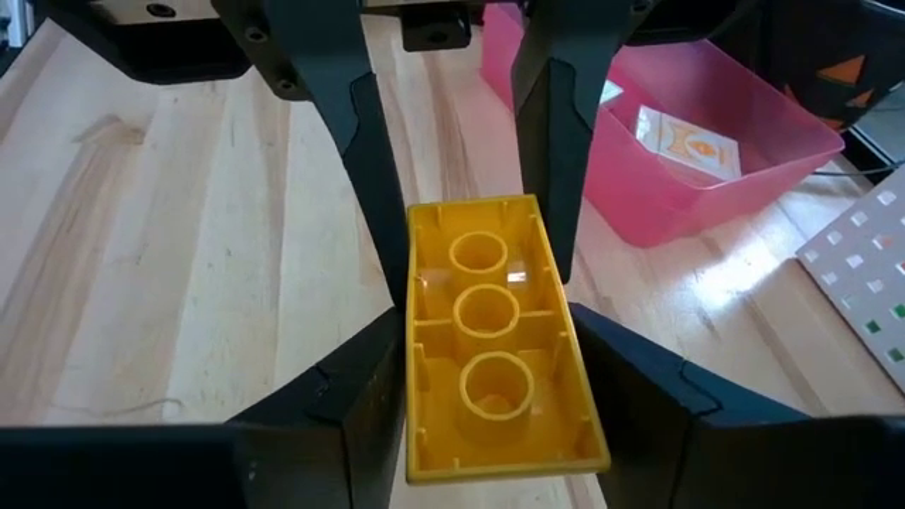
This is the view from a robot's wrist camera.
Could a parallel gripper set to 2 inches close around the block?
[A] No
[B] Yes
[B]
